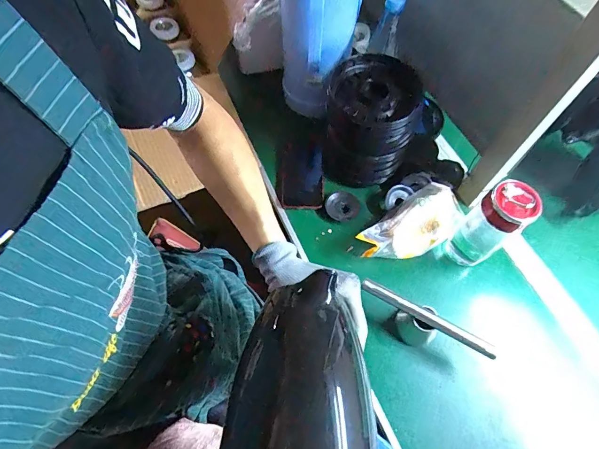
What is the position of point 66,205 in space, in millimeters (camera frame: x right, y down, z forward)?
(-145, -12, 230)

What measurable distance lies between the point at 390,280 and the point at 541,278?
0.250m

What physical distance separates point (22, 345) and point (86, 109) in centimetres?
15.4

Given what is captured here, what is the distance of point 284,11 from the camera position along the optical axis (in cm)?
59.2

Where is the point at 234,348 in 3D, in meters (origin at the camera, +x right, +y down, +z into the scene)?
(-0.083, 0.158, 0.465)

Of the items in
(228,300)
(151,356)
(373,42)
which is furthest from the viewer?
(373,42)

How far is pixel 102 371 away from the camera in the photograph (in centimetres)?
34.3

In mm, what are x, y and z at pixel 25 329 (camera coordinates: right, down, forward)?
(-170, 65, 230)

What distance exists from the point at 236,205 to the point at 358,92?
0.284m

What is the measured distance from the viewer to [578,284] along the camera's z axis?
70.8 cm

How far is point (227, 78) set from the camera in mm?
851

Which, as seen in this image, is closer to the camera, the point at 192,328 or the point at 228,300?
the point at 192,328

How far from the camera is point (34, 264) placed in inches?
8.68

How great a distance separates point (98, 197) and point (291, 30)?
485mm

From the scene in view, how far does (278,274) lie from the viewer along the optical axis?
15.00 inches

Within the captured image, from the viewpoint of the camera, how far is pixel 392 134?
53.9 centimetres

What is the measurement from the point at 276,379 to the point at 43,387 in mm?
176

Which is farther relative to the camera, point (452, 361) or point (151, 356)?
point (452, 361)

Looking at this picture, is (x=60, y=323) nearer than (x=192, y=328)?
Yes

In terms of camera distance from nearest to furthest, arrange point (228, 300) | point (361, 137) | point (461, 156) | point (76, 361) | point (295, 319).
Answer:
point (76, 361) < point (295, 319) < point (228, 300) < point (361, 137) < point (461, 156)

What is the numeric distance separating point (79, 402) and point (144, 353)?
8.3cm

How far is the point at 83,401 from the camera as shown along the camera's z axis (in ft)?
1.092

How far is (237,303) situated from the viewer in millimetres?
521
